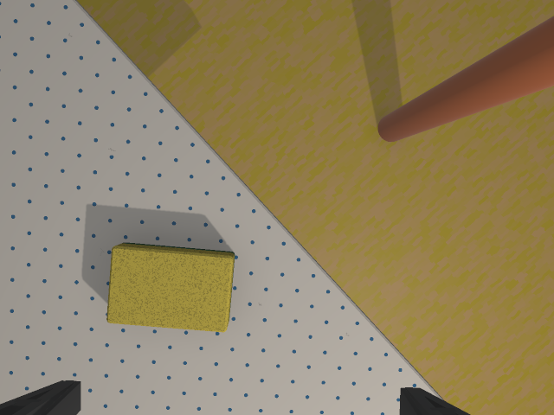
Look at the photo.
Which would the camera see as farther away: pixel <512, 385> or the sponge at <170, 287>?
pixel <512, 385>
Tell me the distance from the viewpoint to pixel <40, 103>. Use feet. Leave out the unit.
1.3
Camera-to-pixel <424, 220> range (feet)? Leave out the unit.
4.5
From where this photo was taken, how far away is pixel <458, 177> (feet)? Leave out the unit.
4.4
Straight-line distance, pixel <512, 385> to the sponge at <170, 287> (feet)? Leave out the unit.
4.8
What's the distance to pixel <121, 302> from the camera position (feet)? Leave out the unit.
1.2
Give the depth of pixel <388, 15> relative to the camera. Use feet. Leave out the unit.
4.3
